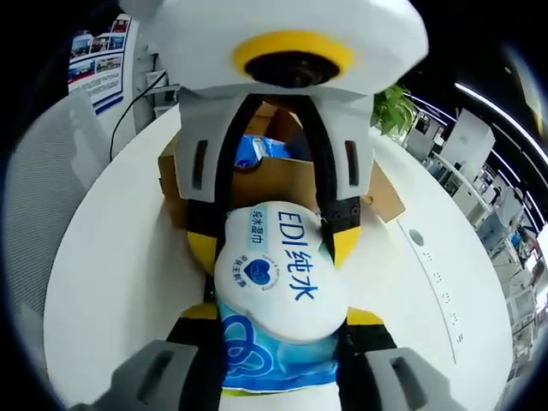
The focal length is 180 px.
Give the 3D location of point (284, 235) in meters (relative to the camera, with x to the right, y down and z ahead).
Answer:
(0.002, 0.008, 0.115)

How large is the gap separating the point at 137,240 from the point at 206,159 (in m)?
0.15

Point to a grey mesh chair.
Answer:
[51, 188]

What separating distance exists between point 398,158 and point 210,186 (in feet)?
2.52

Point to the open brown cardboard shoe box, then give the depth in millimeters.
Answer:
[257, 184], 155 millimeters

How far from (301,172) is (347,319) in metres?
0.12

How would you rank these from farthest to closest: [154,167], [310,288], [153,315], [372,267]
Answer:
[154,167] → [372,267] → [153,315] → [310,288]

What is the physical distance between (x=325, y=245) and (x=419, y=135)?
3.78m

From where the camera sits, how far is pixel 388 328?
0.485 feet

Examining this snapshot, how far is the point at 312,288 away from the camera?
0.09 m

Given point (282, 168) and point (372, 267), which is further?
point (372, 267)

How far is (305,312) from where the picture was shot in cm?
7.8

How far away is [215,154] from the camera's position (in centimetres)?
8.2

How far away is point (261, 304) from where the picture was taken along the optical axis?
79 mm

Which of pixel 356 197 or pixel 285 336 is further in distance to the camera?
pixel 356 197

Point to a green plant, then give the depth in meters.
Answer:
(390,111), 0.395 meters

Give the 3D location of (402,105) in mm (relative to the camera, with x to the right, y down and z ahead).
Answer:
(363, -352, 370)

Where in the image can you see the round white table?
[120, 257]

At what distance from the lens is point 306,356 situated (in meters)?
0.07

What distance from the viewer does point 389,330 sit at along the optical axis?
0.15 meters

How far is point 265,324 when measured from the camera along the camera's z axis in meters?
0.07
